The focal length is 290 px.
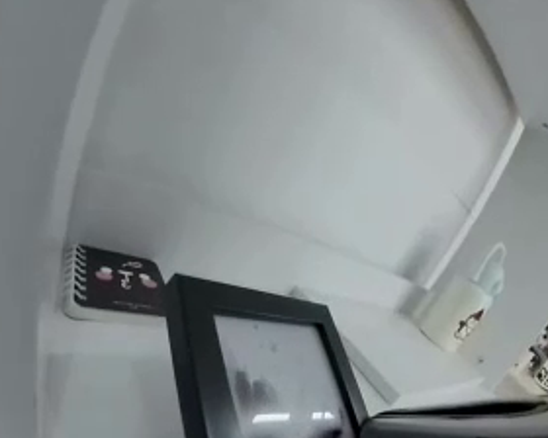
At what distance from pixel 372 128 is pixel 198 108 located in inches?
9.24

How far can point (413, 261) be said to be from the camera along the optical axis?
588 mm

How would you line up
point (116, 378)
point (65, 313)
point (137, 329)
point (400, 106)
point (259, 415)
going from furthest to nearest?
point (400, 106)
point (137, 329)
point (65, 313)
point (116, 378)
point (259, 415)

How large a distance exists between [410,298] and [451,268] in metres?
0.130

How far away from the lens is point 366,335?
354 millimetres

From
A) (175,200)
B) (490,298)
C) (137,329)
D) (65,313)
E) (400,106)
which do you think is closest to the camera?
(65,313)

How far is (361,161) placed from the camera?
0.423 meters

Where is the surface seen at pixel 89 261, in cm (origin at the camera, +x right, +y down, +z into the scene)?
(-15.4, 2.8, 21.9)

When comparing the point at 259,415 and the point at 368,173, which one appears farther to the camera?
the point at 368,173

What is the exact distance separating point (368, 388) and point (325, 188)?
25.5cm

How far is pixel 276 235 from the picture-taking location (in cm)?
36.2

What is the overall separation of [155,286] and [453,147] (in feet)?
1.763

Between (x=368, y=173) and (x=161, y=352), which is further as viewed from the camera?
(x=368, y=173)

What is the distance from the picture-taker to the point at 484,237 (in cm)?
59.3

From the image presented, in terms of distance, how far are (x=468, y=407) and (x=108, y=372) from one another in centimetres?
20.2

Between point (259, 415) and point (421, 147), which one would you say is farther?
point (421, 147)

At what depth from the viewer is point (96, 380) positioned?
12.4cm

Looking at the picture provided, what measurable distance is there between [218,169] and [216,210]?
0.046 meters

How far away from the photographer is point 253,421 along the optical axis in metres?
0.094

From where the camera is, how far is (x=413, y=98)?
0.431 m

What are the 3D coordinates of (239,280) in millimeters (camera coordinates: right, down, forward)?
(-41, 73, 350)

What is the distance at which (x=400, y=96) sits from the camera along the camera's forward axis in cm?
41.7

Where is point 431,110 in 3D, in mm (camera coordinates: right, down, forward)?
(240, -177, 457)
